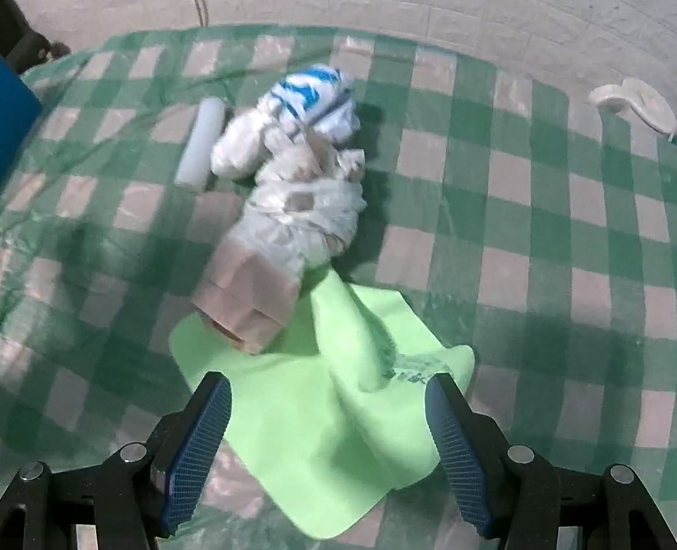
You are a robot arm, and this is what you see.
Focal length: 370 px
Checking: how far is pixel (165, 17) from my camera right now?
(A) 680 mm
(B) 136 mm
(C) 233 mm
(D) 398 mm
A
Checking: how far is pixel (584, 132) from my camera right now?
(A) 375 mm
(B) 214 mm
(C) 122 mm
B
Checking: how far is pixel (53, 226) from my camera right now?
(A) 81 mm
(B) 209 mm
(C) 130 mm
B
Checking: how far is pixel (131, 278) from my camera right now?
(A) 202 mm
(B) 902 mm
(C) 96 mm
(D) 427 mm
A
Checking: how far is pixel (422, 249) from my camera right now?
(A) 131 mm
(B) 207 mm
B
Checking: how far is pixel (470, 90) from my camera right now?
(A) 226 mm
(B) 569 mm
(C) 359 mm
A
